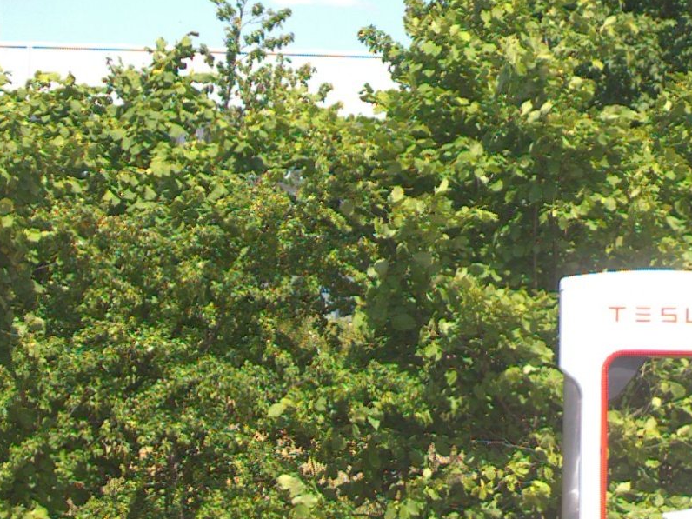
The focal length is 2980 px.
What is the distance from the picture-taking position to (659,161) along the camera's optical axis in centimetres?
1308

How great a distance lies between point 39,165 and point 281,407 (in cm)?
156

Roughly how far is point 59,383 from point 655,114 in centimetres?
292

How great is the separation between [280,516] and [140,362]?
3.13ft

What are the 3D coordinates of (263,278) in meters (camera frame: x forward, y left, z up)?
(13.63, 0.38, -0.09)

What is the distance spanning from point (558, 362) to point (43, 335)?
2279 mm

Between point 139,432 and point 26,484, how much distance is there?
1.88ft

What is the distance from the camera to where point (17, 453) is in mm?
13793

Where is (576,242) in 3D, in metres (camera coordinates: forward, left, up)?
(13.44, -1.04, 0.07)

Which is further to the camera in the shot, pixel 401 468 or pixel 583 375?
pixel 401 468

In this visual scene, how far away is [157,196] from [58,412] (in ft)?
4.23

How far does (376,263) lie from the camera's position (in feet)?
44.3

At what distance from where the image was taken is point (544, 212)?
13.7m

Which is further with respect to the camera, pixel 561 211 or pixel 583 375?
pixel 561 211

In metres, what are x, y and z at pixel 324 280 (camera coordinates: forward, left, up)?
(13.85, 0.10, -0.10)

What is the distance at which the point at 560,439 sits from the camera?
44.5 ft

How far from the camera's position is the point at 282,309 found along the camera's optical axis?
1368 centimetres

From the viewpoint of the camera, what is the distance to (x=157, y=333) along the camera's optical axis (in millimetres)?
13758

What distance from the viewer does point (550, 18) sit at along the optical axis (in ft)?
46.6

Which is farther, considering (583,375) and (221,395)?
(221,395)

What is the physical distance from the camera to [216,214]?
13.5 meters
